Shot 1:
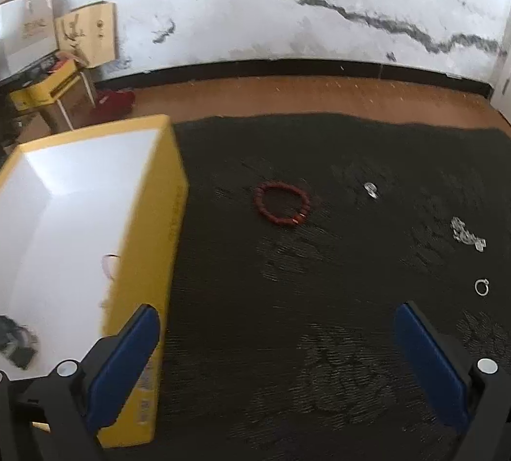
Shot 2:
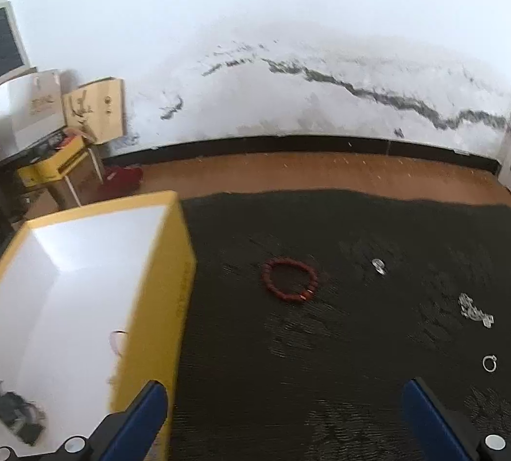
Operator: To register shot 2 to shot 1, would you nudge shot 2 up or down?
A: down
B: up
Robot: B
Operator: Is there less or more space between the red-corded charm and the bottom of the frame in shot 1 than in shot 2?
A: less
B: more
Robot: B
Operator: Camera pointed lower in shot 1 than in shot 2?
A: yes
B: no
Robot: A
